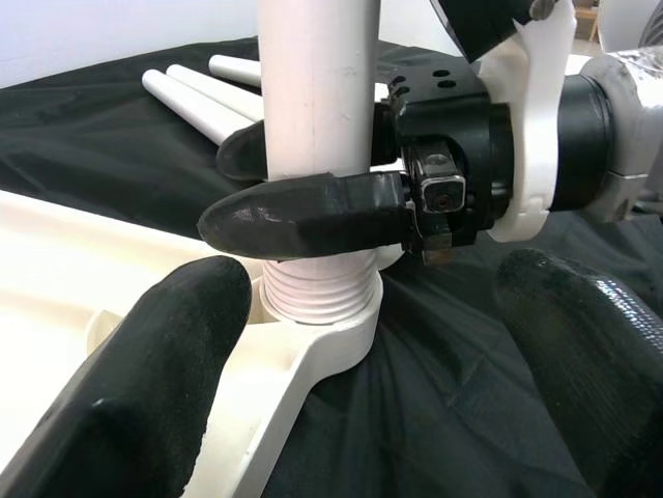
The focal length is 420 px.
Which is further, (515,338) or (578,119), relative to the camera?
(578,119)

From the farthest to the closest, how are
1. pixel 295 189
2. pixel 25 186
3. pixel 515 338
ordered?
pixel 25 186 → pixel 295 189 → pixel 515 338

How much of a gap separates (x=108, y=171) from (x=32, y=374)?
0.679 ft

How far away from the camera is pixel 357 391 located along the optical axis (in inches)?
6.51

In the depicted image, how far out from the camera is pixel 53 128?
0.385m

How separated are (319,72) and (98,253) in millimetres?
143

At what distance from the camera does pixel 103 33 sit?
0.509m

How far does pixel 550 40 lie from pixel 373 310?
4.23 inches

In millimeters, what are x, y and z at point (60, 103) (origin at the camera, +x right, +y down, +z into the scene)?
(-280, -147, 430)

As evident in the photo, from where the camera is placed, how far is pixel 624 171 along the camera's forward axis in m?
0.126

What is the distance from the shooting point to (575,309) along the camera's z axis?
72 mm

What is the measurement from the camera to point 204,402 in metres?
0.075

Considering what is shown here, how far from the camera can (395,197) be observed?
0.121m

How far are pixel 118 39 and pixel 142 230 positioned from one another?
0.455 metres

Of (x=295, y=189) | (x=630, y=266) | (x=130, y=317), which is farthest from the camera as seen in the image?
(x=630, y=266)

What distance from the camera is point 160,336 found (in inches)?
2.56

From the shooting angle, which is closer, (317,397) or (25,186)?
(317,397)

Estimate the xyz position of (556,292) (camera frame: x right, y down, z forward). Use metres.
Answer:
(0.041, 0.008, 0.077)

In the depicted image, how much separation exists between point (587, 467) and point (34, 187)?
1.195ft

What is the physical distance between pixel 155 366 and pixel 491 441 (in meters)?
0.129

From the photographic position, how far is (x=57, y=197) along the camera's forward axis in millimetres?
301

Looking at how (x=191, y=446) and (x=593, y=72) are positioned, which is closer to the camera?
(x=191, y=446)

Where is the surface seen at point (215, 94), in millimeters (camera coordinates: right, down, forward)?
(-101, -130, 360)
